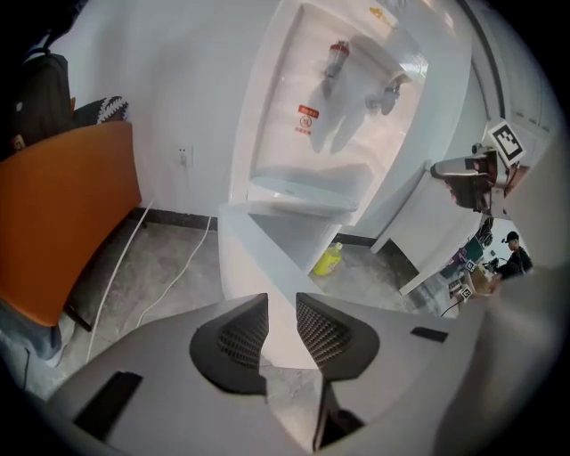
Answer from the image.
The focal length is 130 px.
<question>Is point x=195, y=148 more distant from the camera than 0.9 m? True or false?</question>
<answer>False</answer>
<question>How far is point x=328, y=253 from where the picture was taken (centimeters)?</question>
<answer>About 57.5 cm</answer>
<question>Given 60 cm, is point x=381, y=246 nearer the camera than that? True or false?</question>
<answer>False</answer>
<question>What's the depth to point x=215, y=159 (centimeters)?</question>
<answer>About 44.8 cm</answer>
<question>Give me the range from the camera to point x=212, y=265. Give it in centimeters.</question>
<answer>About 53.2 cm</answer>
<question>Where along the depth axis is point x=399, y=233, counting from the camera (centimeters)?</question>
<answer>About 91.7 cm</answer>
